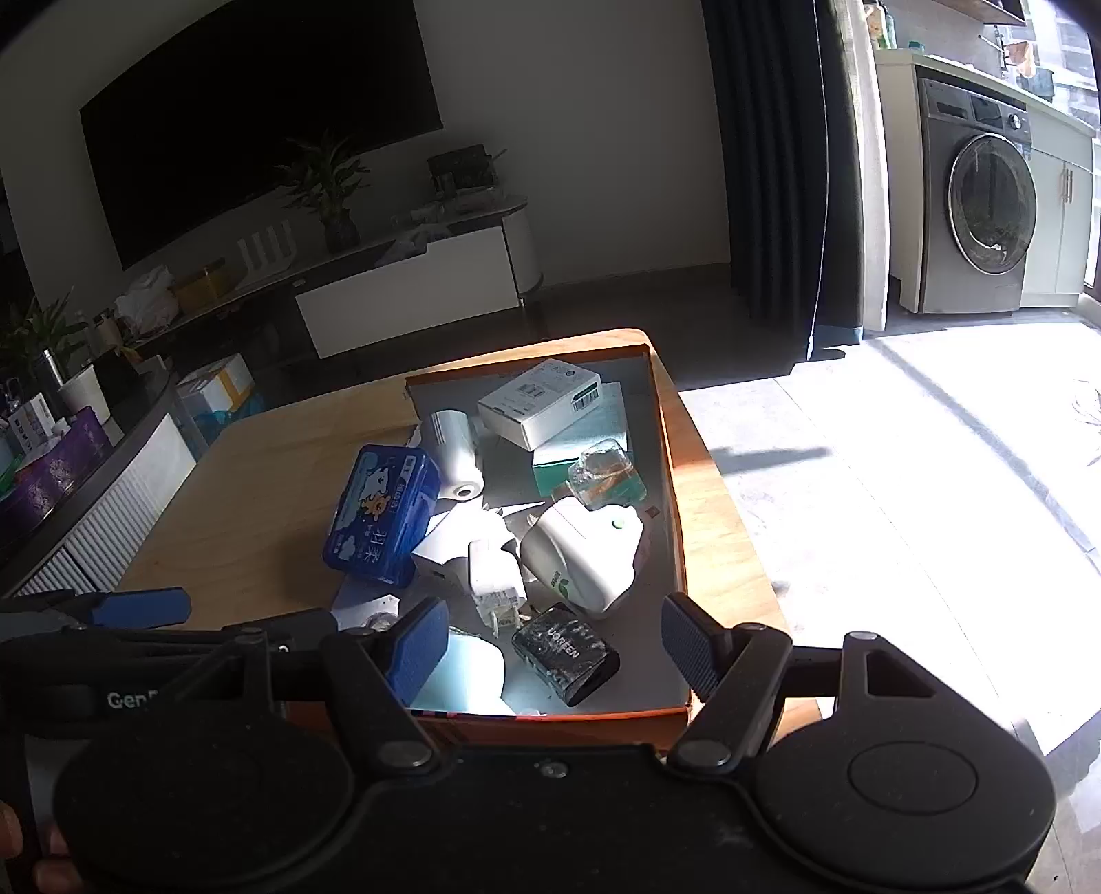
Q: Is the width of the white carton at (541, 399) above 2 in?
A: Yes.
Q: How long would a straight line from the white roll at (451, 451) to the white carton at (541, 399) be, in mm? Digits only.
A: 73
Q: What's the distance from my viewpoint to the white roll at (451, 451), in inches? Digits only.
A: 14.0
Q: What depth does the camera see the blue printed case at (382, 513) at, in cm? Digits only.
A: 32.1
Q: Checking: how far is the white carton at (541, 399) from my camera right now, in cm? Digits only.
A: 36.3
